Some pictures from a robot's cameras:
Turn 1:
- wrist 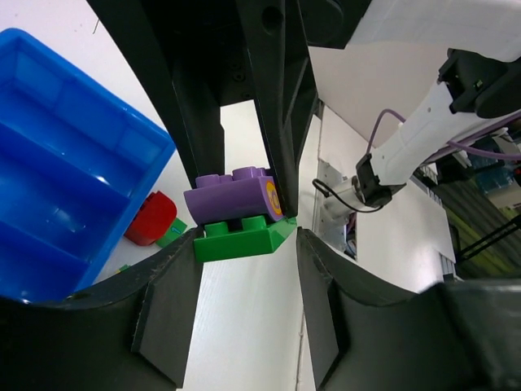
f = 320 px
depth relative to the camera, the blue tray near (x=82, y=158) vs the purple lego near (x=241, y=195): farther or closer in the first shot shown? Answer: Farther.
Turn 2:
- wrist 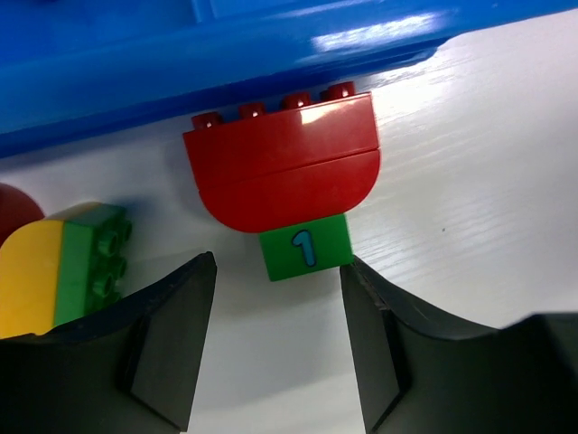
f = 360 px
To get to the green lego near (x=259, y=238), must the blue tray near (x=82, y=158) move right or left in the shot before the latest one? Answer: Right.
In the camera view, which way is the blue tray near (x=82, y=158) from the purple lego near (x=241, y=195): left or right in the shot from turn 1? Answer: Left.
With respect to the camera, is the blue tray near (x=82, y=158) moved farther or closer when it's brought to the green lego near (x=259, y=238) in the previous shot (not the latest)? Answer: Closer.
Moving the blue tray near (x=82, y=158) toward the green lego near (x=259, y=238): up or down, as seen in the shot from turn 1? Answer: Down.
